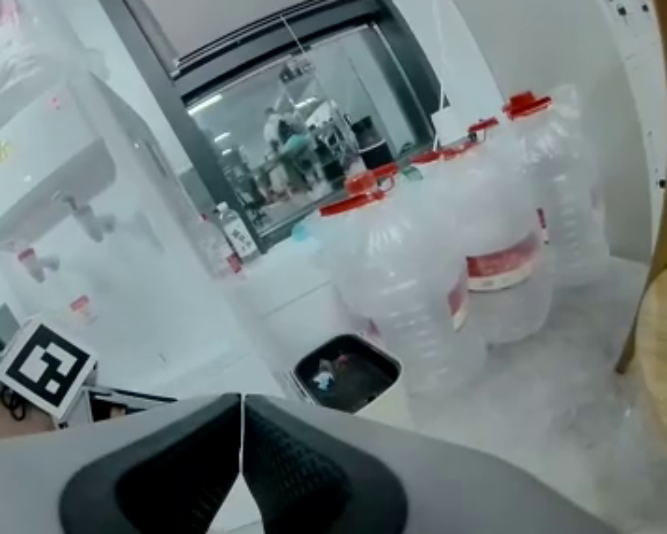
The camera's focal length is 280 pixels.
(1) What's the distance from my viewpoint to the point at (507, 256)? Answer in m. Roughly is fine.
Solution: about 0.62 m
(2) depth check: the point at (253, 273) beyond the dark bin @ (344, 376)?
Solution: yes
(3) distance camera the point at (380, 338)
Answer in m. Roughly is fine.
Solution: about 0.62 m
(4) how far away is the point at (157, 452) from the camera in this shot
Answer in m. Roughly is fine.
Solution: about 0.05 m
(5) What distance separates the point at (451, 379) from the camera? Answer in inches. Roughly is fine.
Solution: about 25 in
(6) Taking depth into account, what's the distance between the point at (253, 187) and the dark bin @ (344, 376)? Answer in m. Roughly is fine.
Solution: about 0.78 m
